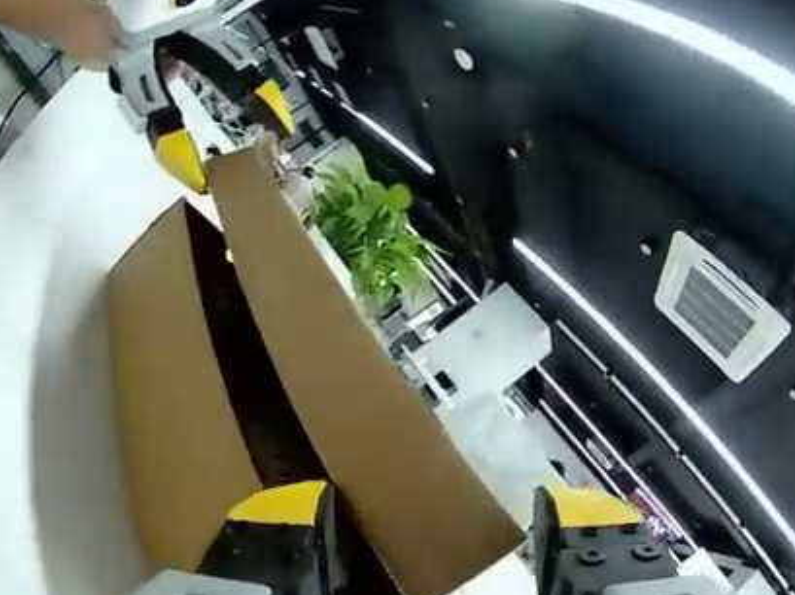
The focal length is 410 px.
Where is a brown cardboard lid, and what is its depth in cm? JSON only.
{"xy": [420, 504], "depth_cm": 10.9}
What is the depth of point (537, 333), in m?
5.50
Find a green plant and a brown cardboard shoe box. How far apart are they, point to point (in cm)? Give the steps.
Green plant: at (356, 212), depth ≈ 81.6 cm
Brown cardboard shoe box: at (300, 372), depth ≈ 14.7 cm
Offset across the image ≈ 22.6 cm
Depth offset = 81.6 - 14.7 = 66.9 cm
Distance = √(offset across the image² + depth offset²) = √(22.6² + 66.9²) = 70.6 cm
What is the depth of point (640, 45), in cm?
171.8
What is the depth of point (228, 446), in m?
0.15
